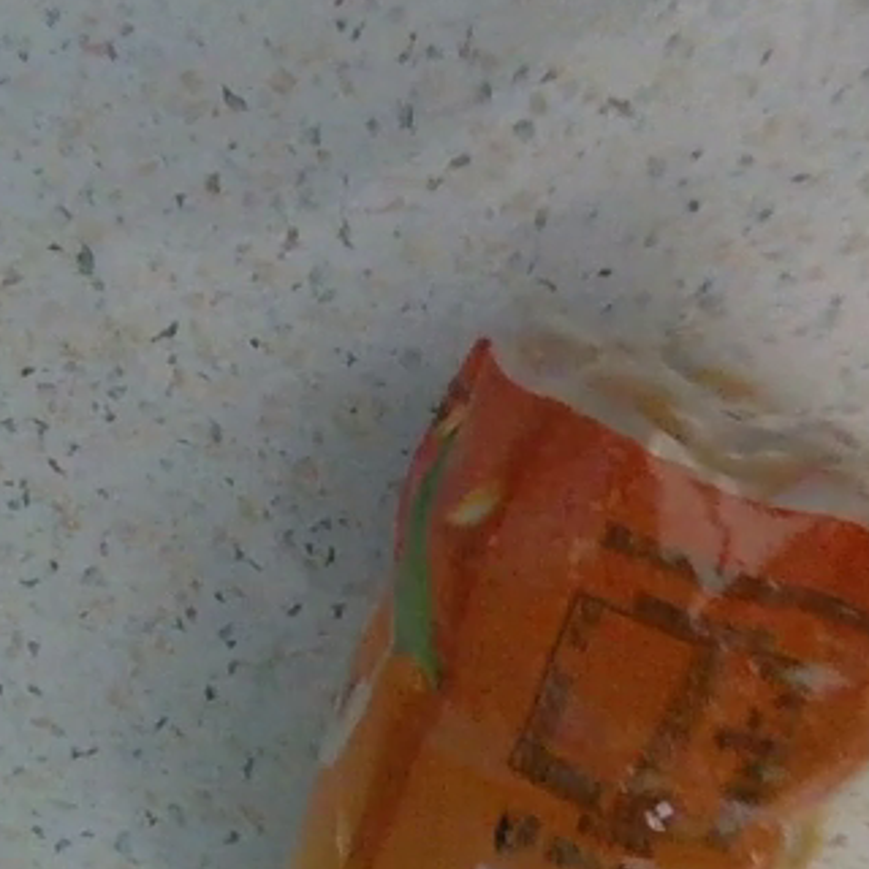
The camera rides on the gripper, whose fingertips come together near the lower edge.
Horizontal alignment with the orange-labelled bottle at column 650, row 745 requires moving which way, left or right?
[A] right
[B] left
A
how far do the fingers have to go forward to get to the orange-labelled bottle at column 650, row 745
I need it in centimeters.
0.8 cm
